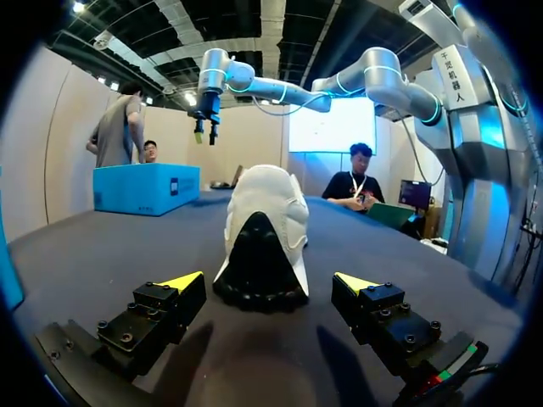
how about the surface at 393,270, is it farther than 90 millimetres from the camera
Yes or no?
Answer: yes
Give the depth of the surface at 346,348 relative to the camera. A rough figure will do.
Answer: Around 92 millimetres.
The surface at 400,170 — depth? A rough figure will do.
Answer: It's 2191 millimetres away.
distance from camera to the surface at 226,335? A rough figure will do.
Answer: Roughly 106 millimetres from the viewpoint.
